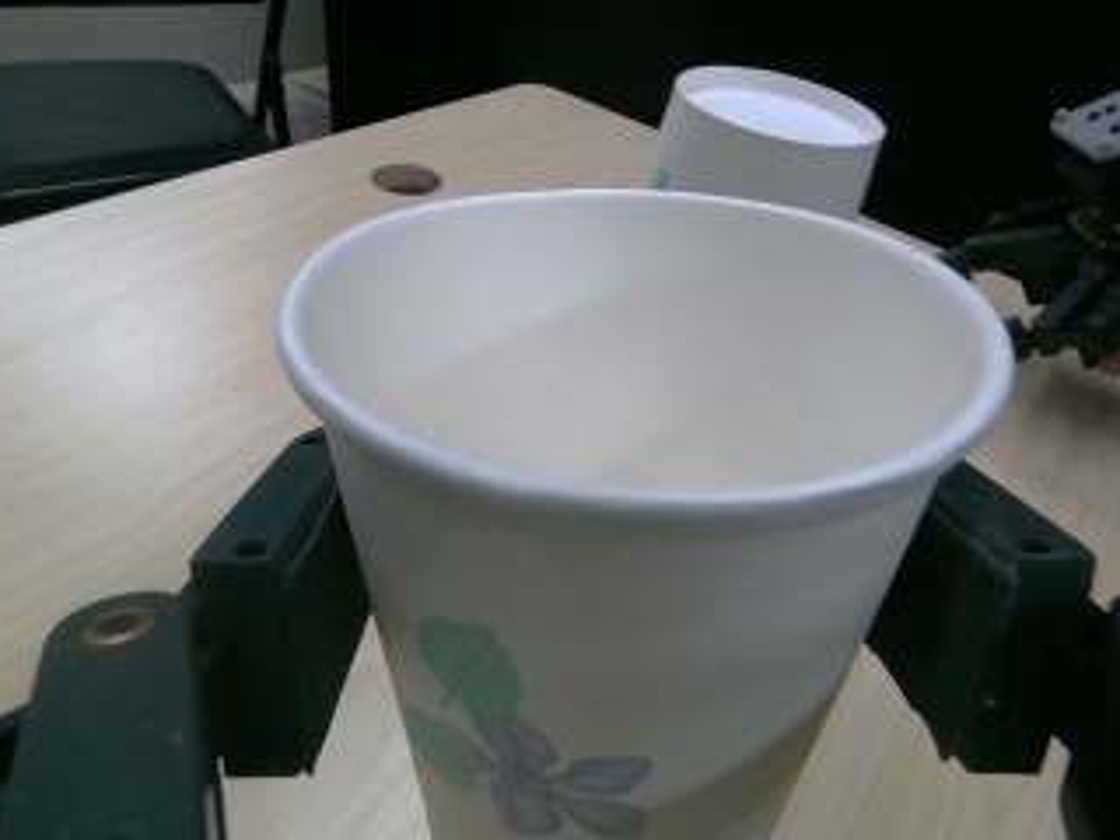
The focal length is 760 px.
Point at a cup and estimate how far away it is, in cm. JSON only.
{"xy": [771, 141], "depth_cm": 17.6}
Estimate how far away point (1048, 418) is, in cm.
41.7
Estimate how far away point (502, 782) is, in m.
0.075
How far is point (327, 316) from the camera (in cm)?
7.8
